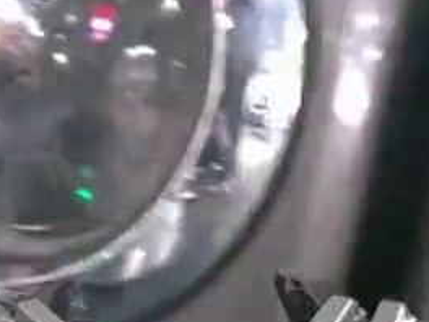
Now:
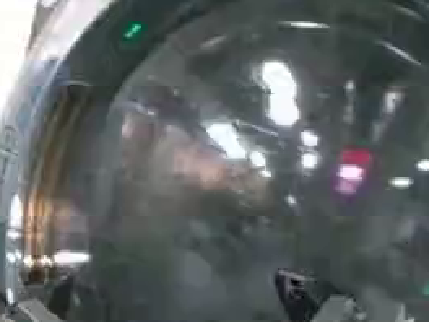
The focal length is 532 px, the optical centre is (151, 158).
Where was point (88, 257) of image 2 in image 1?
out of view
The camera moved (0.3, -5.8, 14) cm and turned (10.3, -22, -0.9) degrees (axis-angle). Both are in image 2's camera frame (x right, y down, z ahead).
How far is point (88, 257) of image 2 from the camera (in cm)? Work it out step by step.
Same point in image 1: out of view, so can't triangulate
Depth by eye ~ 49.3 cm
